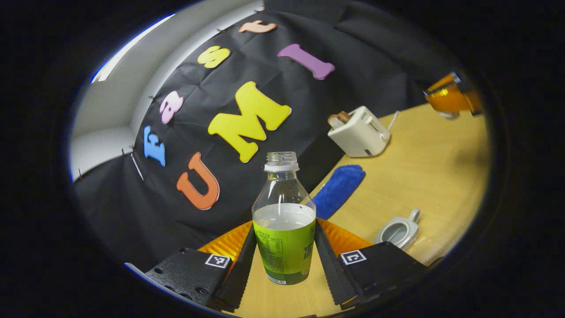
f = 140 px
Distance (point (263, 216), point (305, 200)) (metres): 0.038
point (263, 216) depth from viewpoint (metres): 0.105
distance between point (226, 255) and point (375, 101) (metres): 0.713
real distance point (230, 225) to point (239, 170) (metres): 0.343
more remote of point (230, 225) and point (226, 255): point (230, 225)
point (239, 170) observed depth (metres): 0.581
